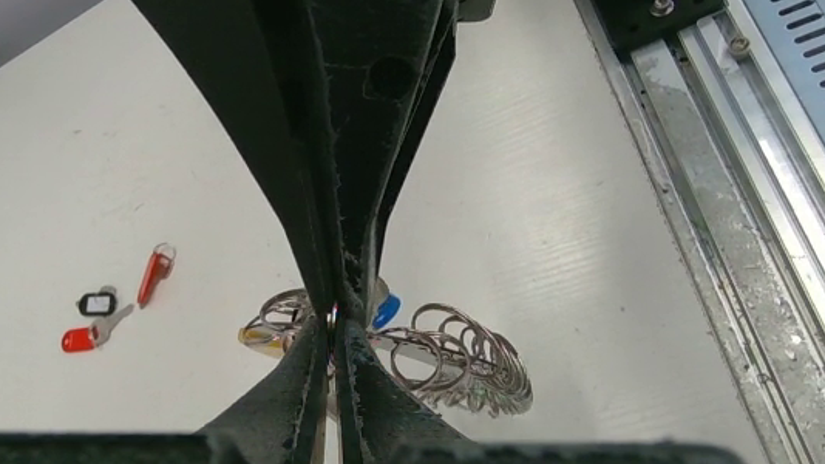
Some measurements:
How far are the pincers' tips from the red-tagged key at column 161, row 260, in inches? Approximately 17in
